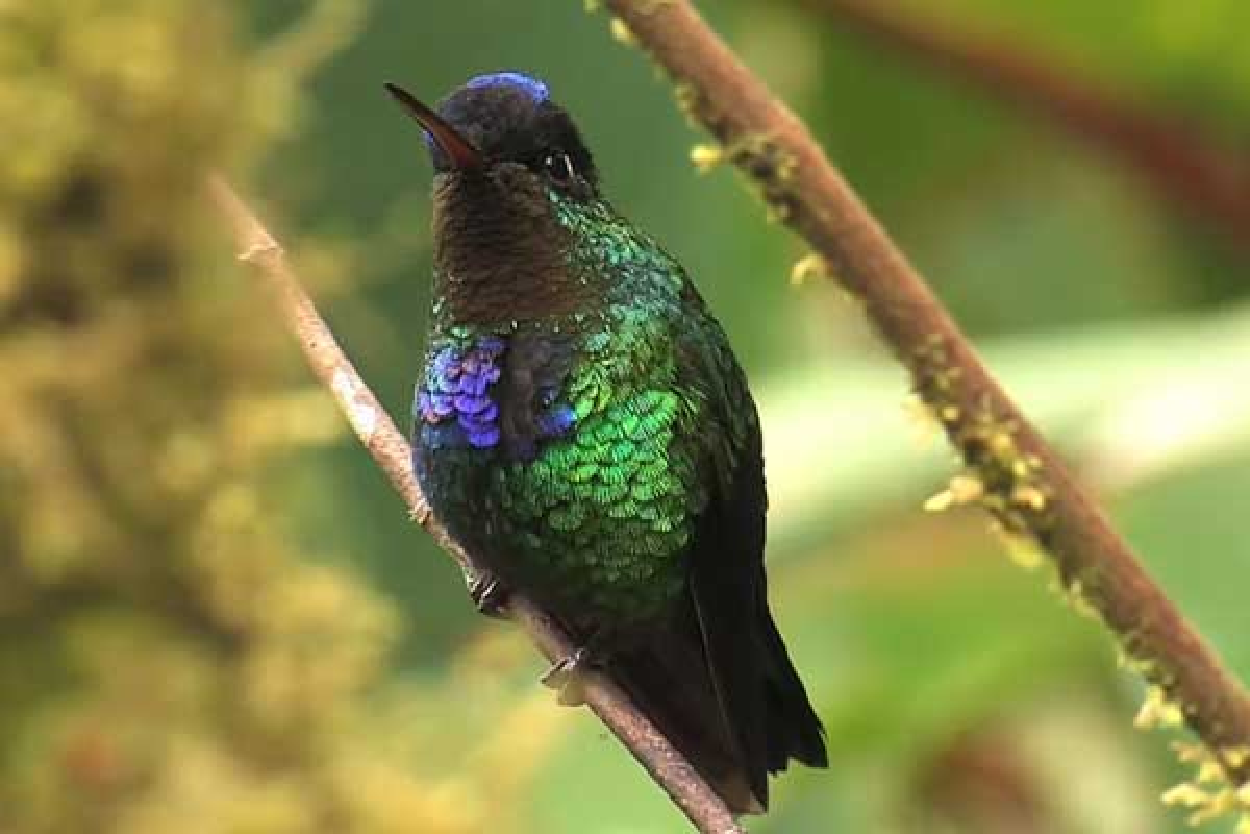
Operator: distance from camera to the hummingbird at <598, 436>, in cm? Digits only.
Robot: 39.3
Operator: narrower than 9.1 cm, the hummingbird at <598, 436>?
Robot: Yes
